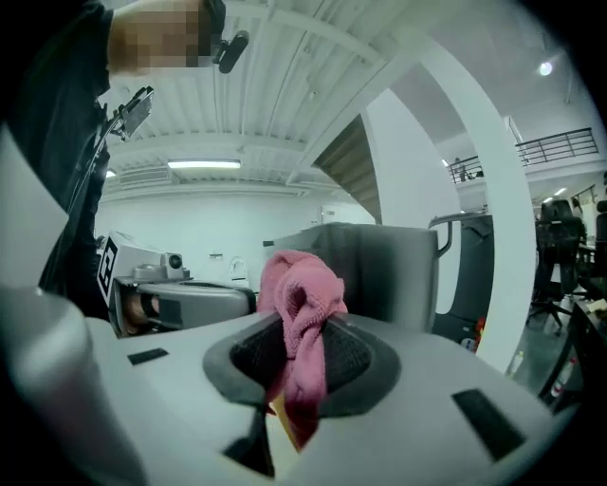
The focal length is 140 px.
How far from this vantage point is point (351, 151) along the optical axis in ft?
6.783

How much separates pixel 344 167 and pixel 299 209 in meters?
1.748

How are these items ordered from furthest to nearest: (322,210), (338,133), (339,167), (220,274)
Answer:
(322,210) > (220,274) > (339,167) > (338,133)

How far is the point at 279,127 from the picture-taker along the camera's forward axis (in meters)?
1.802

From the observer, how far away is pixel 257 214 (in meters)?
3.469

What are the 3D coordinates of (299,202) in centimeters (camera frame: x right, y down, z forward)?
(-4.9, -107.2, 388.9)

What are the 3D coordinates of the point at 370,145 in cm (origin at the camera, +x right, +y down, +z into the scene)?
(72.4, -99.9, 125.1)

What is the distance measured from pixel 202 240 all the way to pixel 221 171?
65.13 inches

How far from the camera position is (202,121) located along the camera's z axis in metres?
1.405

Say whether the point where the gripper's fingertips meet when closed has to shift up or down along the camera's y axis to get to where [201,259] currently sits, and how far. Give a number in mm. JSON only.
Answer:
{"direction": "down", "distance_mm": 373}

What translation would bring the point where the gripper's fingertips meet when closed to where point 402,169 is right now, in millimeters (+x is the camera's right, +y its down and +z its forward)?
(1146, -859, 1206)

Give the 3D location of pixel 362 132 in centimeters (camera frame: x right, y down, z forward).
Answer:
(86.2, -151.9, 162.8)

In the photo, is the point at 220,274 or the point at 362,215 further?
the point at 362,215

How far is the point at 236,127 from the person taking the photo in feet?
5.514

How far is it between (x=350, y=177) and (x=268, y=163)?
1.678 metres

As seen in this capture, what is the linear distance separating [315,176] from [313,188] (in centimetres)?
36.4

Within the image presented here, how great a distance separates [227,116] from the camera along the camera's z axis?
1.427 m

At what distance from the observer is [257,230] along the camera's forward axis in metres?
3.451

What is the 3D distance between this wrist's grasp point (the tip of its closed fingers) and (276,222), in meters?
3.626

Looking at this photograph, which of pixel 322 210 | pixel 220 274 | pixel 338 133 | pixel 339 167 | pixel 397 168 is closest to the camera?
pixel 397 168

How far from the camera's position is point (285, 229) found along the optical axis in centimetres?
371.2

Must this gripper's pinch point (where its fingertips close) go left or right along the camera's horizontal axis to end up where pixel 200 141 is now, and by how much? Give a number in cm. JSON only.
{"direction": "left", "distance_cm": 149.0}

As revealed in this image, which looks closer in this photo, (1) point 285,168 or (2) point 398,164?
(2) point 398,164

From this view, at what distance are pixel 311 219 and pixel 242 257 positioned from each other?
2.102 meters

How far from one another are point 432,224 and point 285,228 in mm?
3138

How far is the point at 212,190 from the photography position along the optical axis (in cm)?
282.8
